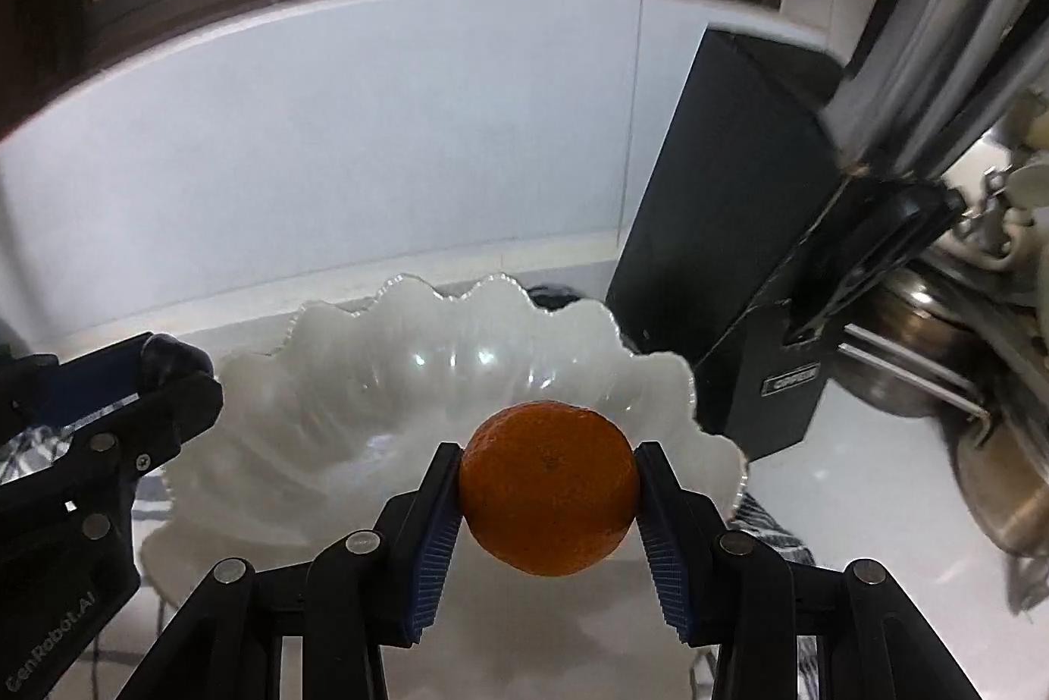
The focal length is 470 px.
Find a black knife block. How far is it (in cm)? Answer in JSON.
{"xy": [750, 197], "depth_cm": 17.6}
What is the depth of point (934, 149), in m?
0.13
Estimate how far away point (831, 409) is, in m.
0.30
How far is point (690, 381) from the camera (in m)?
0.23
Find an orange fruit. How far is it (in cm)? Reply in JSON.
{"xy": [548, 478], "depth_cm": 9.8}
